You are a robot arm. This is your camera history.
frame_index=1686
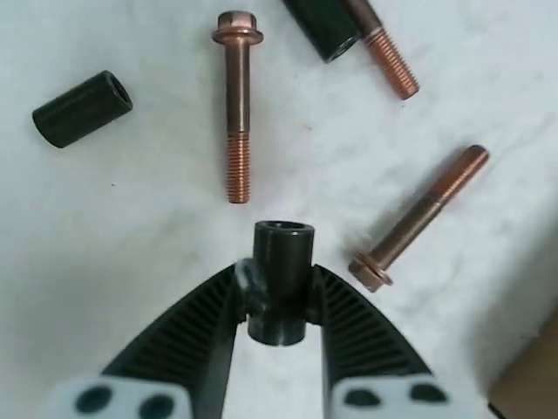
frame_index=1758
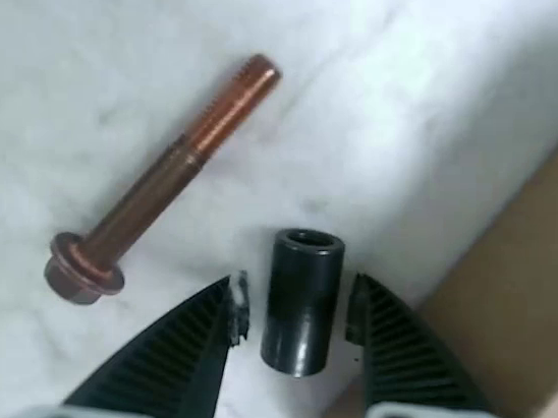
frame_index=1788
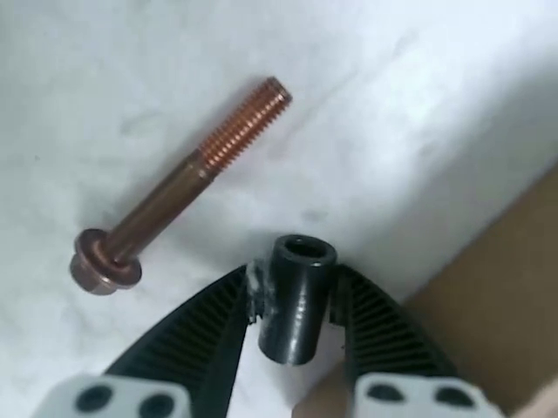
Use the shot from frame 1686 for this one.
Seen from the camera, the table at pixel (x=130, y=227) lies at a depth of 16.9 cm.
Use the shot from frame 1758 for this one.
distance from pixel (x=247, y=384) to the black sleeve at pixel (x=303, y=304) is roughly 3.6 cm
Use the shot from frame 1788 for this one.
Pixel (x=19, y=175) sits 10.7 cm from the camera.
